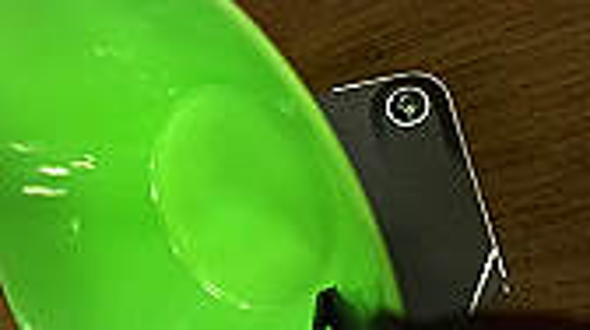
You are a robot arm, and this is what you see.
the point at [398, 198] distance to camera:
409 millimetres.
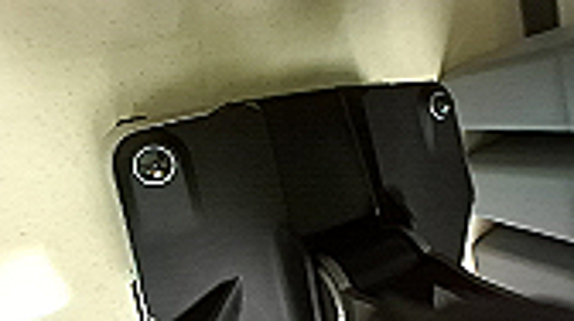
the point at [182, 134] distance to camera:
448 millimetres.
